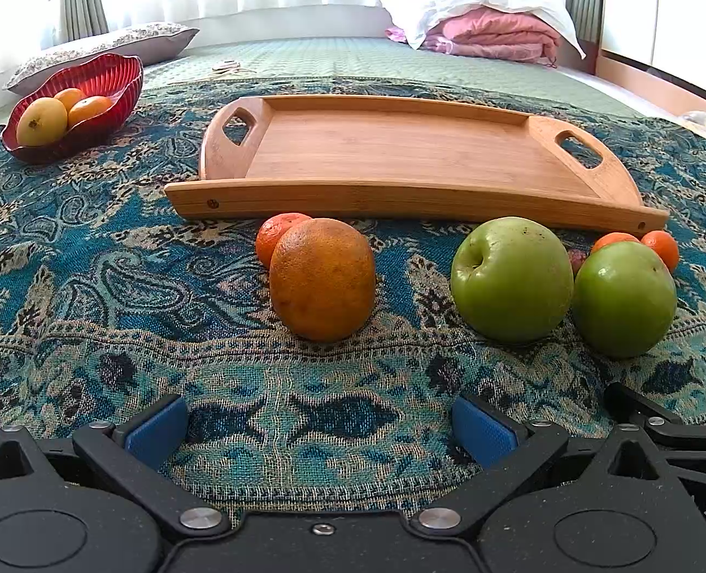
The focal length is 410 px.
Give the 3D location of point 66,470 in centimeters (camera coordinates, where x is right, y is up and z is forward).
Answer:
(-6.8, -4.4, 7.2)

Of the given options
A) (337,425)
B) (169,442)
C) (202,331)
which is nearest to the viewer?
(169,442)

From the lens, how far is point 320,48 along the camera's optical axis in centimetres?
113.7

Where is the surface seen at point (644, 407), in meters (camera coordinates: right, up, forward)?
(0.114, -0.045, 0.123)

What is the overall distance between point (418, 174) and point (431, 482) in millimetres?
233

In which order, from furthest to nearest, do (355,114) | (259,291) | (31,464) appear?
(355,114)
(259,291)
(31,464)

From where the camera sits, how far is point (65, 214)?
0.269 metres

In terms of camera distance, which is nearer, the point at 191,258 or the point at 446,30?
the point at 191,258

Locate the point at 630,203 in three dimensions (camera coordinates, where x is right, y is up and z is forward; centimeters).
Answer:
(23.0, 7.0, 27.4)

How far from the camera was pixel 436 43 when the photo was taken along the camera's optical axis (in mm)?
1213

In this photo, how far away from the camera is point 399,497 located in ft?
0.390

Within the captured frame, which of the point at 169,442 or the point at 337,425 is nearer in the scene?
the point at 169,442

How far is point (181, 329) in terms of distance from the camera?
6.83 inches

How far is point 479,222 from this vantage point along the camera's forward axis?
0.265 m

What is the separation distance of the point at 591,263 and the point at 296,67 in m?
0.800

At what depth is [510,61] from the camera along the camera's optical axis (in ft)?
3.996

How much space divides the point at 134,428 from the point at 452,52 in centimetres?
144.1

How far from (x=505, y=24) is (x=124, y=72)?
1.252 meters

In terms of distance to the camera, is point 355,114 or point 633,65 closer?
point 355,114

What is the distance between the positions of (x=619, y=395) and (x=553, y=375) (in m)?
0.033

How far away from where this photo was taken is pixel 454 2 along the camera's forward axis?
1125mm

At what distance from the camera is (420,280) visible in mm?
207

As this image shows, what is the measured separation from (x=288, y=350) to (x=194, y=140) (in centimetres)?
30.1
